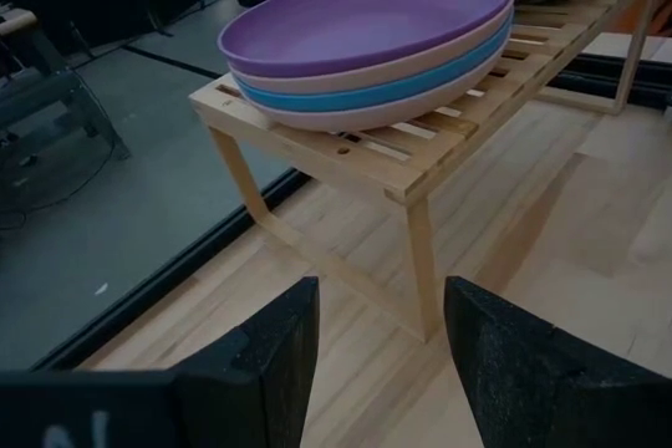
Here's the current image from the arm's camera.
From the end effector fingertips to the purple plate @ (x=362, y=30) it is 0.28 m.
